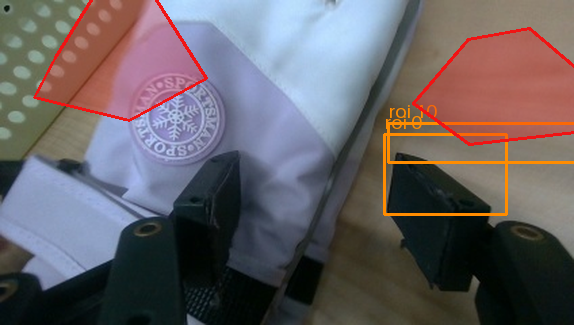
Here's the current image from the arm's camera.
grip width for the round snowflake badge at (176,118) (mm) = 29
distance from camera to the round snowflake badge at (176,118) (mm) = 95
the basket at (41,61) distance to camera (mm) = 221
